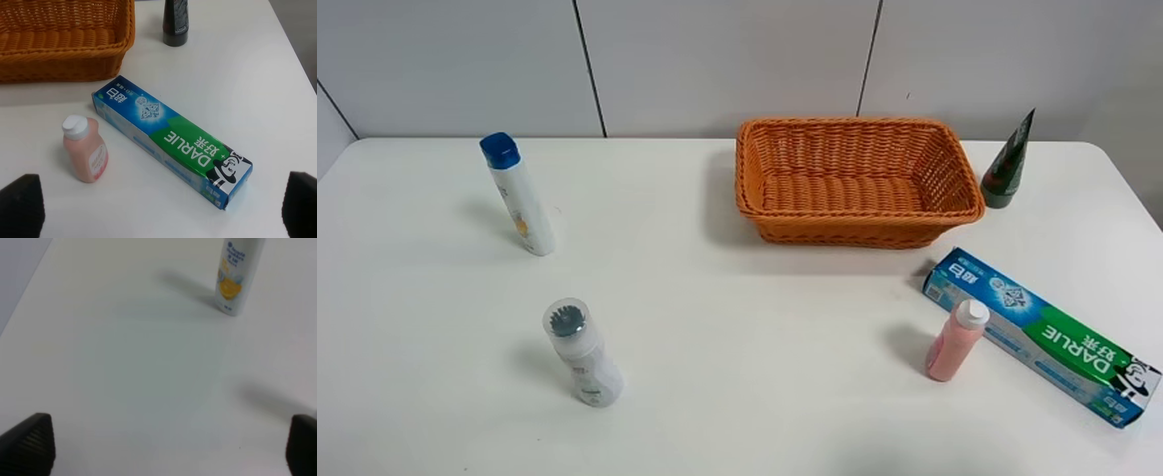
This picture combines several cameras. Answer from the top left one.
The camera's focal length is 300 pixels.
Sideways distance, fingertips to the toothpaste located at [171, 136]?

right 1.4 cm

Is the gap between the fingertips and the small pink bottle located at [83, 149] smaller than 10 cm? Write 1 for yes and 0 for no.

0

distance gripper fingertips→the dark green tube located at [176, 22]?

44.2 cm

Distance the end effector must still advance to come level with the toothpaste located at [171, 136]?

25.1 cm

